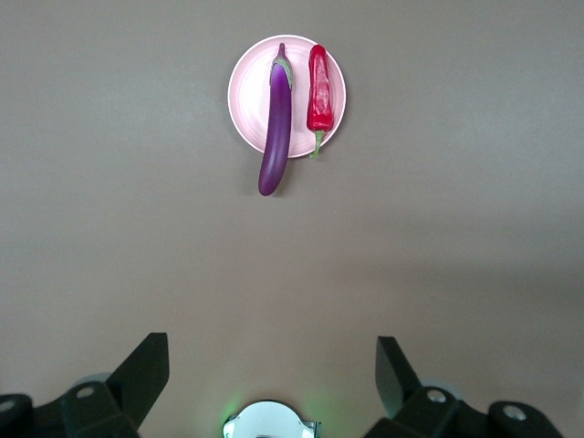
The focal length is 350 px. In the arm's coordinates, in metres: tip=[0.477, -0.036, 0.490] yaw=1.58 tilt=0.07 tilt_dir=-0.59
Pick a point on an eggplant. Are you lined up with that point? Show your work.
Eggplant: pixel (276, 150)
Spot straight below the gripper: (299, 217)
Offset right in the image ≈ -0.032 m
Offset up in the image ≈ 0.119 m
Image right, in the arm's axes = (cos(yaw), sin(yaw)) = (cos(1.58), sin(1.58)) = (-0.009, 1.000)
Image up, in the arm's axes = (-sin(yaw), cos(yaw)) = (-1.000, -0.009)
Move = offset right × image right + offset up × image up = -0.032 × (-0.009, 1.000) + 0.119 × (-1.000, -0.009) = (-0.119, -0.033) m
Target = tip + move = (0.477, -0.036) + (-0.119, -0.033) = (0.358, -0.069) m
Distance to move = √((-0.119)² + (-0.033)²) = 0.123 m
Lined up (within 0.02 m)? 0.123 ≥ 0.02, so no
